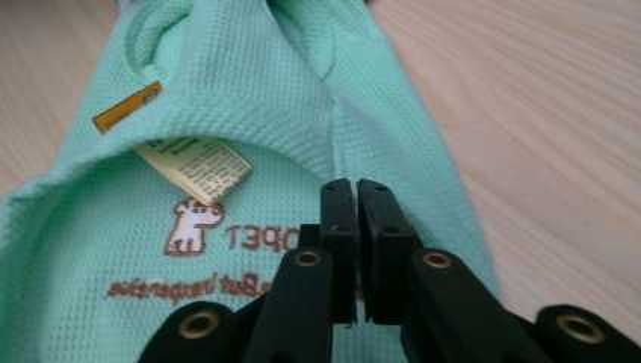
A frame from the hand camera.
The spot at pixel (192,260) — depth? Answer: 10.0 cm
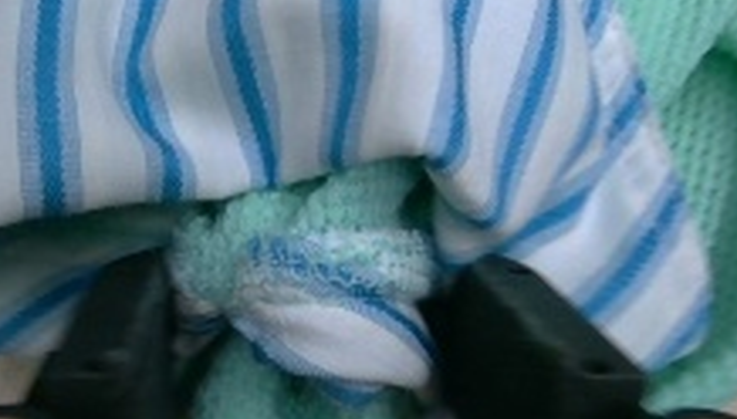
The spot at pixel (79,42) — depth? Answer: 7.7 cm
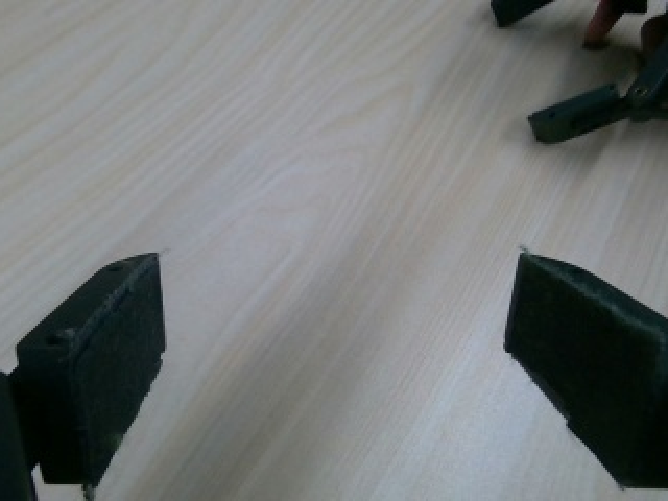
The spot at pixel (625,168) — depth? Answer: 26.6 cm
